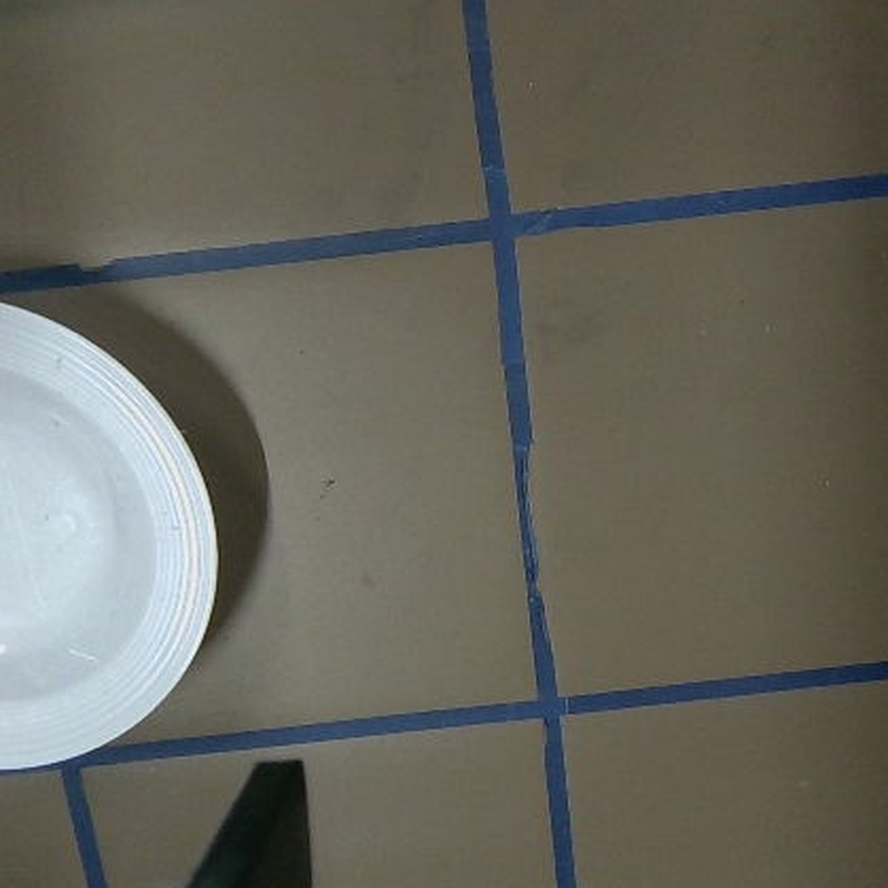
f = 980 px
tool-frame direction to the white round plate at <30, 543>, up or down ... down
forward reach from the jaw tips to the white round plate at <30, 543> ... 30.0 cm
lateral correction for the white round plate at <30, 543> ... left
